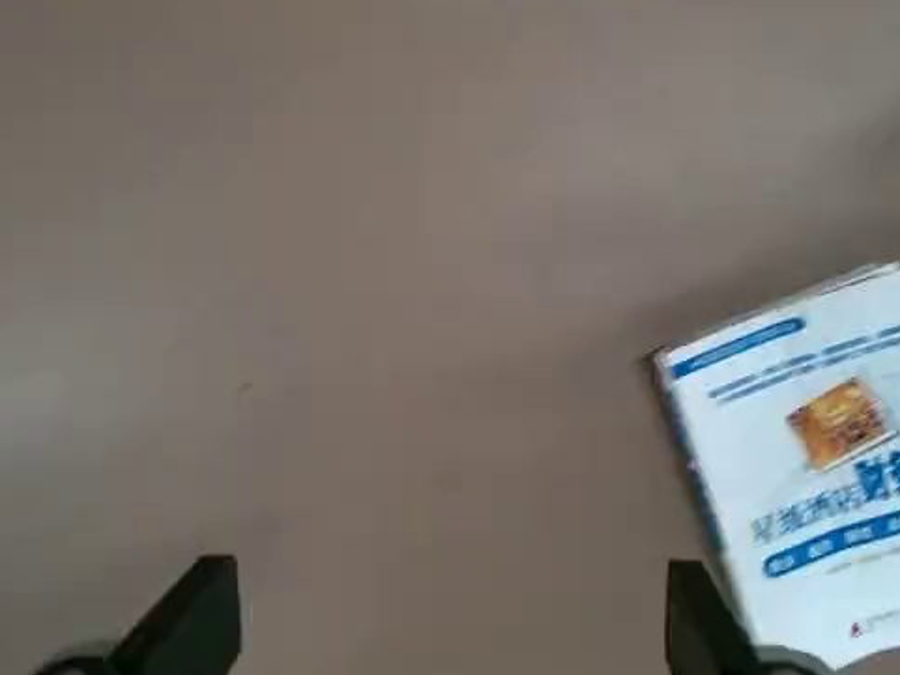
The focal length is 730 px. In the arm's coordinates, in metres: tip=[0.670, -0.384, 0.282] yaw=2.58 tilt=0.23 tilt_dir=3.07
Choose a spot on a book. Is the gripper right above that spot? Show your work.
Book: at (822, 416)
Going straight down, the gripper lands at: (396, 409)
Offset right in the image: about 0.256 m
Offset up in the image: about -0.008 m
Image right, in the arm's axes = (cos(yaw), sin(yaw)) = (cos(2.58), sin(2.58)) = (-0.846, 0.533)
Image up, in the arm's axes = (-sin(yaw), cos(yaw)) = (-0.533, -0.846)
Move = offset right * image right + offset up * image up = 0.256 * (-0.846, 0.533) + (-0.008) * (-0.533, -0.846) = (-0.212, 0.143) m
Goal = tip + move = (0.670, -0.384) + (-0.212, 0.143) = (0.458, -0.241) m
Distance to move = sqrt((-0.212)^2 + 0.143^2) = 0.256 m
Lined up (within 0.02 m)? 0.256 >= 0.02, so no
